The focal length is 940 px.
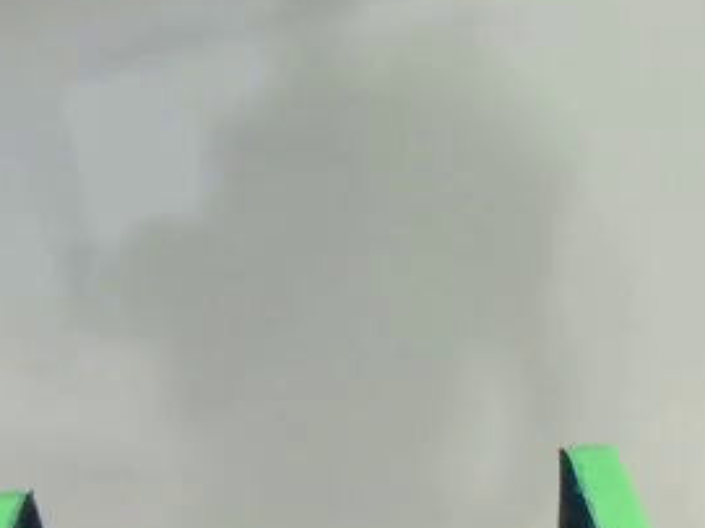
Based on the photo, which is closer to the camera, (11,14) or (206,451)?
(11,14)

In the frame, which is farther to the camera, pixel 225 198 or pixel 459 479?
pixel 459 479

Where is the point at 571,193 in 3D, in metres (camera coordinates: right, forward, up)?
(0.075, 0.316, 0.024)

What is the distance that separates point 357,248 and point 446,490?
9.7cm

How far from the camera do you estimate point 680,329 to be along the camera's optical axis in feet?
1.084

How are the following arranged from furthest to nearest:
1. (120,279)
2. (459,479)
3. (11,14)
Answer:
1. (459,479)
2. (120,279)
3. (11,14)

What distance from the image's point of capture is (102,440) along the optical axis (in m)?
0.330

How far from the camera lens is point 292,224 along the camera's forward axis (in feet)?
1.031

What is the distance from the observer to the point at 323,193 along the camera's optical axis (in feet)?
1.025

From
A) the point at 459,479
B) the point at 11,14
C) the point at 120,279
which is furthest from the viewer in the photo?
the point at 459,479

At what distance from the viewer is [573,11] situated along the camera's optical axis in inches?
11.87

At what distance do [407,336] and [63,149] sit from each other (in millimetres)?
133

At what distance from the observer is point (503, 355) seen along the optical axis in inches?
12.96

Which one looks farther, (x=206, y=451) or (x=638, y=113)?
(x=206, y=451)

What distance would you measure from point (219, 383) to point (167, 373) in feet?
0.061

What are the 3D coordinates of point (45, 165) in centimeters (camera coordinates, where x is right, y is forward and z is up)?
(-10.3, 30.5, 3.3)

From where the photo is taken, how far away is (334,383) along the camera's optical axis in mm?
328

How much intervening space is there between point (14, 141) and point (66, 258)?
44mm

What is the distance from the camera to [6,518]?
128 millimetres

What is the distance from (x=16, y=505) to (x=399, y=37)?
0.213 meters

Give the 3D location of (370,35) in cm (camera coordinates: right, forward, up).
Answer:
(0.6, 30.0, 7.4)

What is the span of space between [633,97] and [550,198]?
0.045 metres

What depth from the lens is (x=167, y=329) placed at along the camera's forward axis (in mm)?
321
